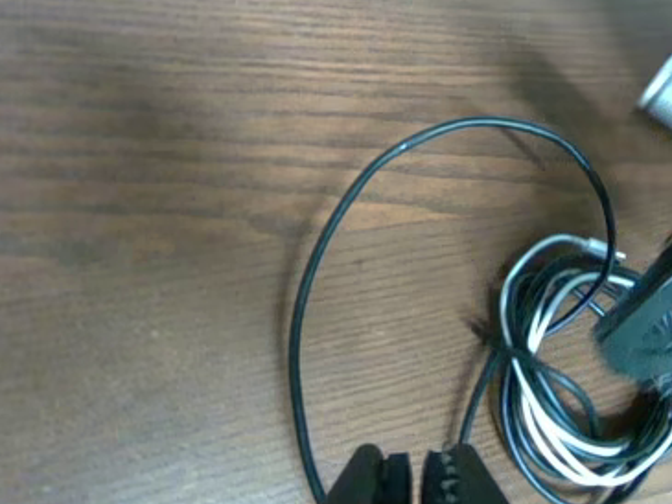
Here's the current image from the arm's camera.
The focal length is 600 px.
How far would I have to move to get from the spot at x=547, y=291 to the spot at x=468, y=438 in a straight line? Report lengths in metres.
~0.089 m
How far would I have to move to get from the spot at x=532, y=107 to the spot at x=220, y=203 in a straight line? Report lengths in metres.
~0.201 m
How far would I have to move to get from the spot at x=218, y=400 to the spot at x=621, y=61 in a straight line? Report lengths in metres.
~0.344 m
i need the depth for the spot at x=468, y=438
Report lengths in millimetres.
~287 mm
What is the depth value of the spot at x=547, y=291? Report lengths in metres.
~0.309 m
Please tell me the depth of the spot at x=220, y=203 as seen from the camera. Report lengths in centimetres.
~28.3 cm
